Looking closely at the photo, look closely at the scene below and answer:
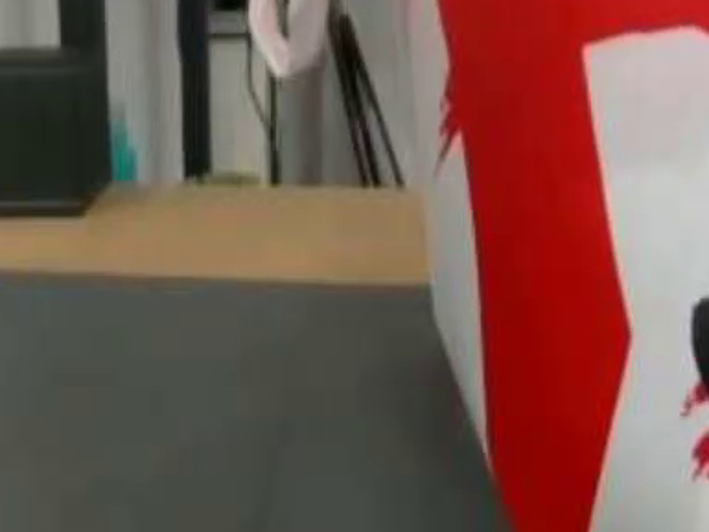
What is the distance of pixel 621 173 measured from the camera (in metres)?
0.18

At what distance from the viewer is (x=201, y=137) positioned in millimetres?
1502

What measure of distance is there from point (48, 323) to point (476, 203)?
36.9 cm

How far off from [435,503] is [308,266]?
0.27 m

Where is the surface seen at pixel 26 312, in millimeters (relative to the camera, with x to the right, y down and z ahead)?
(-205, 21, 538)

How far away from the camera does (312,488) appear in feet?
1.23

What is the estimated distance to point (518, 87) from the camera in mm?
202

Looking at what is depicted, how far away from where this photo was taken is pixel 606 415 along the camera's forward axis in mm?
191

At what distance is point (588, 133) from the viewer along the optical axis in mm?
186

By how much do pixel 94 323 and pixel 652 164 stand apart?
1.332 ft

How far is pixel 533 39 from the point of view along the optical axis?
19.5 cm

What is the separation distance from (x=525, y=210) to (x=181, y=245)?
484 millimetres

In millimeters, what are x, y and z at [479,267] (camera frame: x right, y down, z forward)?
(29, 1, 225)

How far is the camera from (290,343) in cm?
50.7

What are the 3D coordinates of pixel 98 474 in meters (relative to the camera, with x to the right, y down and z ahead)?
(-0.113, 0.068, 0.380)

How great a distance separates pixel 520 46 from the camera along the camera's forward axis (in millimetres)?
199
